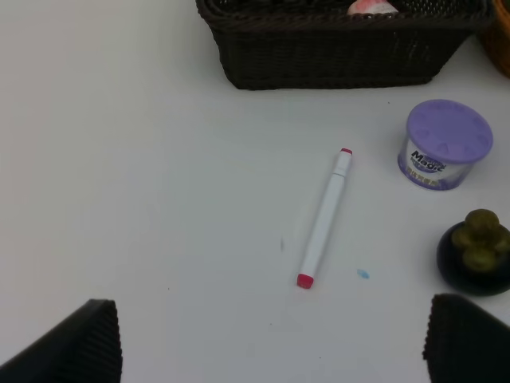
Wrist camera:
Prompt: does the white marker fall within 100cm of gripper tips
Yes or no?
Response: Yes

